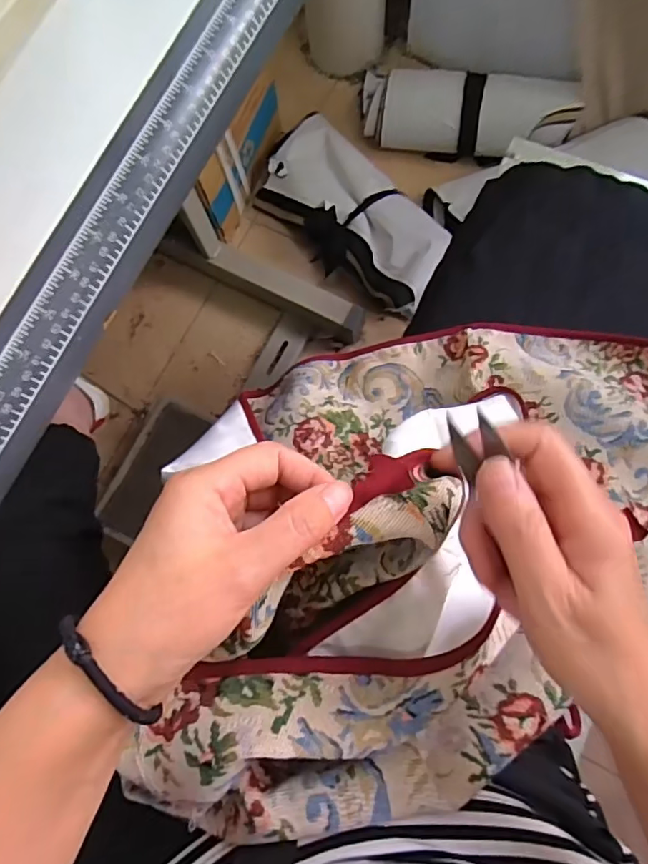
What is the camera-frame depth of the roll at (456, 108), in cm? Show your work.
Edge pixels: (362, 86), (577, 102)
True size parallel to the image plane ~ 39.9 cm
Apparent size = sqrt((577 - 362)**2 + (102 - 86)**2) = 216 px
Focal length ~ 550 px
Depth = focal length * true size / apparent size = 550 * 39.9 / 216 = 101.6 cm
